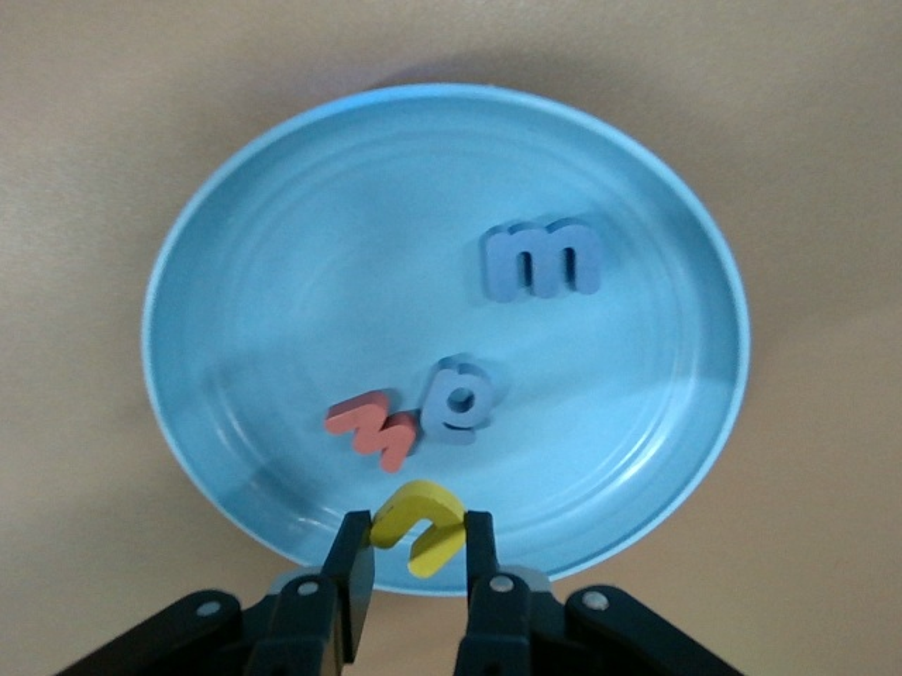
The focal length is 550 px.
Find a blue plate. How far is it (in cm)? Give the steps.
Location: (312, 254)
Edge pixels: (143, 312), (750, 344)
Size in pixels = sqrt((750 - 143)^2 + (344 - 312)^2) = 608 px
Physical size: about 18.7 cm
Depth = focal length * physical size / size in pixels = 550 * 18.7 / 608 = 16.9 cm
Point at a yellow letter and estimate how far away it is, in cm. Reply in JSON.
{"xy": [419, 500], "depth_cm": 14.9}
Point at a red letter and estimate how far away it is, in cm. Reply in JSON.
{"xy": [377, 427], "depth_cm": 20.4}
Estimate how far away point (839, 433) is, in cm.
21.9
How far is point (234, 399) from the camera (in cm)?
20.2
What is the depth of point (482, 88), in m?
0.134
